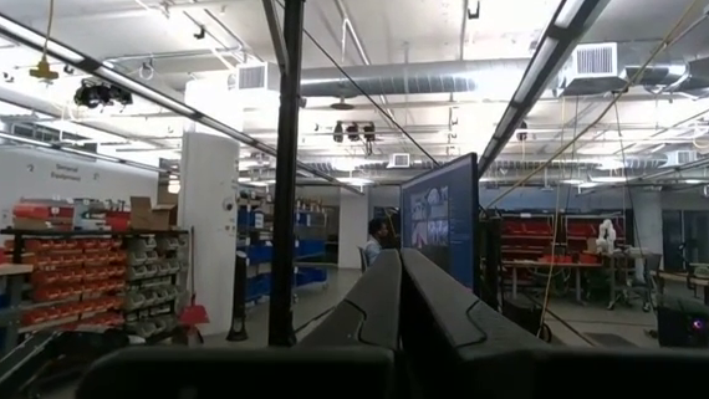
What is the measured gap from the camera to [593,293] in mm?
5526

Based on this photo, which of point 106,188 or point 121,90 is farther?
point 106,188

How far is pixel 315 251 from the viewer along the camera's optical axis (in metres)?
5.65

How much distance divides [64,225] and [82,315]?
2.737ft

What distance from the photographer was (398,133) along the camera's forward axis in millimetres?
5527

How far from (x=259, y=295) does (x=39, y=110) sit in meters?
3.56

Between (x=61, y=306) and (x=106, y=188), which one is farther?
(x=106, y=188)

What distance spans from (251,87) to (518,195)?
12.213 ft

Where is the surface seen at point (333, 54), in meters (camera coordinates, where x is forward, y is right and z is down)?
(3.901, -0.196, -1.404)

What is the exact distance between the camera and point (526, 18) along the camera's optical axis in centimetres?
324.6

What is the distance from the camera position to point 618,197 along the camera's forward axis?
5388 mm

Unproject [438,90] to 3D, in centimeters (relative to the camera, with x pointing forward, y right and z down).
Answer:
(368.7, 77.0, -100.2)

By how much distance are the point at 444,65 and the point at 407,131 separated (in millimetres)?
1878

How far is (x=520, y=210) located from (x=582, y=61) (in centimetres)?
263.7

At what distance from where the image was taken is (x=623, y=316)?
504.1cm

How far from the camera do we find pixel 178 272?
15.853 feet

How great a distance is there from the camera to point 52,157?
5.21 meters

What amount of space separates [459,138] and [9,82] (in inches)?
208.48

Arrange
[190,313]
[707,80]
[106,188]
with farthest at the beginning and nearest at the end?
[106,188], [190,313], [707,80]

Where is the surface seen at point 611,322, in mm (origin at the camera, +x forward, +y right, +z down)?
(4857, 3158, 1513)

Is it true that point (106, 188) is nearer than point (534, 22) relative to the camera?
No

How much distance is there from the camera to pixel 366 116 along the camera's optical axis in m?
5.38

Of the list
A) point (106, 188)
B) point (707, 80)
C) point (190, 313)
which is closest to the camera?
point (707, 80)
